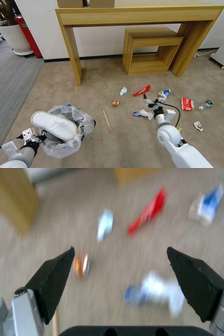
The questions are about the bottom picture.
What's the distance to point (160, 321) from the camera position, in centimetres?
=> 33.9cm.
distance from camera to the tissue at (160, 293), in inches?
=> About 14.0in from the camera.
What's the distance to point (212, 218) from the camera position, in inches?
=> It's about 17.7in away.
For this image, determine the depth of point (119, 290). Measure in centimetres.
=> That's 40.6cm.
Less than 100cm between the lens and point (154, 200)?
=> Yes.
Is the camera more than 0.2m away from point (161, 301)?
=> Yes.
